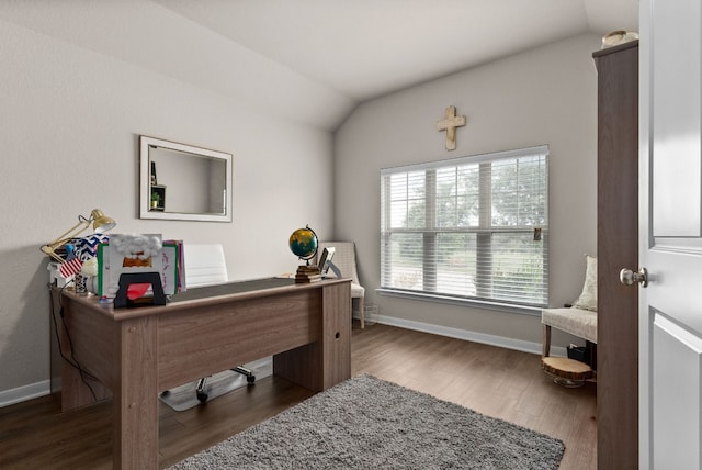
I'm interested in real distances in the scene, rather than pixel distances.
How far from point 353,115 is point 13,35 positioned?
318 cm

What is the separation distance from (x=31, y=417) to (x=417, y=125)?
13.1ft

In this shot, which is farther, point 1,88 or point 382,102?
point 382,102

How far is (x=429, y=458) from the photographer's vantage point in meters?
1.62

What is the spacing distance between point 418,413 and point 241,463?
3.33 feet

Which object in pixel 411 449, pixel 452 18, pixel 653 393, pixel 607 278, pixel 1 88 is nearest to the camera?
pixel 653 393

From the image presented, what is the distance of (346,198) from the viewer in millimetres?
4559

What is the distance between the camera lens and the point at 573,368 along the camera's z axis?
245cm

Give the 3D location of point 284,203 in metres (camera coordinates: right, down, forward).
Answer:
(-0.78, -0.37, 4.01)

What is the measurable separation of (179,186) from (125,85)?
0.87m

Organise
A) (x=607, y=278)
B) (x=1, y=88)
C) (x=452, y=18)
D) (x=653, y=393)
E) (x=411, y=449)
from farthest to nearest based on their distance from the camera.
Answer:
(x=452, y=18) > (x=1, y=88) > (x=411, y=449) > (x=607, y=278) > (x=653, y=393)

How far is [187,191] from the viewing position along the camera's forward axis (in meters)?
3.15

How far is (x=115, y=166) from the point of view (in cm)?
269

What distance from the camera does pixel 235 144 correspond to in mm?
3502

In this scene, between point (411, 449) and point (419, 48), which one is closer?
point (411, 449)

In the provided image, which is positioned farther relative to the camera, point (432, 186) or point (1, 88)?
point (432, 186)

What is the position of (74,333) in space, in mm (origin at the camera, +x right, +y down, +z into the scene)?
(-1587, 562, 1951)

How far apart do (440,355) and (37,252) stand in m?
3.19

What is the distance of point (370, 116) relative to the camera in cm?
430

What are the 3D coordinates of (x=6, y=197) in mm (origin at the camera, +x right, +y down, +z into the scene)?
(-2210, -242, 2182)

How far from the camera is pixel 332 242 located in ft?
14.8

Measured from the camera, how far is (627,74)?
4.34ft

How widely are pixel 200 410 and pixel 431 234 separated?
2757mm
